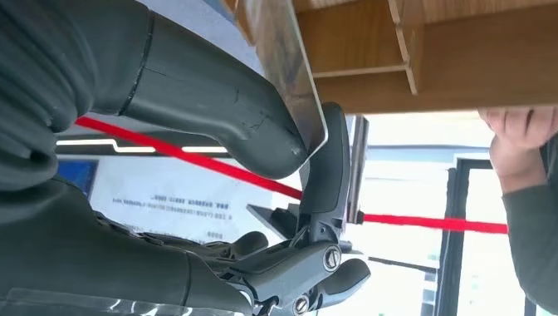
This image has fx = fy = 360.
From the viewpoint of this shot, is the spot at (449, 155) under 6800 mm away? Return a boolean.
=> True
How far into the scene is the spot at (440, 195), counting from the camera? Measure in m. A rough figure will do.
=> 3.39 m
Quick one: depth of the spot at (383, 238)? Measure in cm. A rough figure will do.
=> 352 cm
